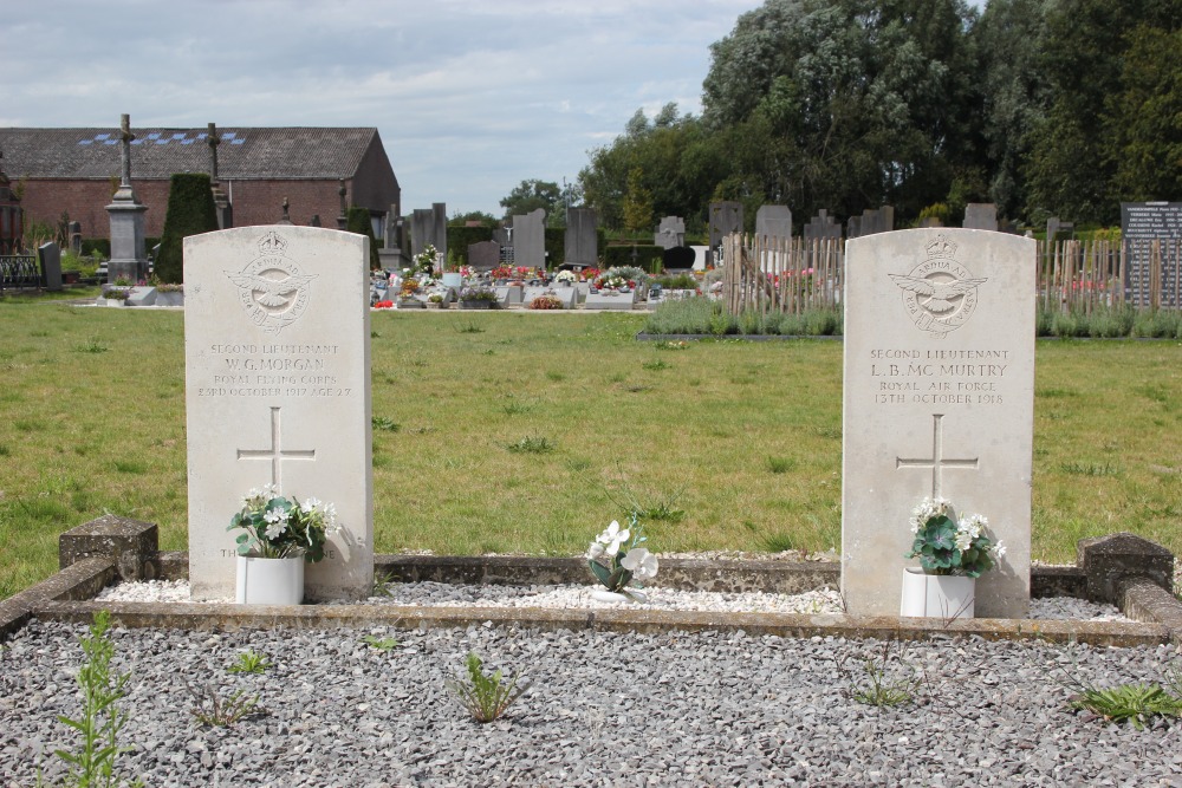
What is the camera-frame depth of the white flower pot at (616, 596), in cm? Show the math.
Edges: (590, 595), (647, 597)
Actual size parallel to the image plane ≈ 24.3 cm
Size in the image = √((647 − 590)² + (597 − 595)²) = 57 px
Focal length ≈ 1180 px
Distance from the camera = focal length × actual size / size in the image = 1180 × 24.3 / 57 = 503.1 cm
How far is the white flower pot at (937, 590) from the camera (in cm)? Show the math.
Edges: (901, 593), (974, 593)
Actual size parallel to the image plane ≈ 29.2 cm
Size in the image = 974 − 901 = 73 px
Distance from the camera = focal length × actual size / size in the image = 1180 × 29.2 / 73 = 472.0 cm
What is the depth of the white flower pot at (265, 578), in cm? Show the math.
Edges: (236, 580), (303, 580)
Actual size parallel to the image plane ≈ 27.9 cm
Size in the image = 303 − 236 = 67 px
Distance from the camera = focal length × actual size / size in the image = 1180 × 27.9 / 67 = 491.4 cm
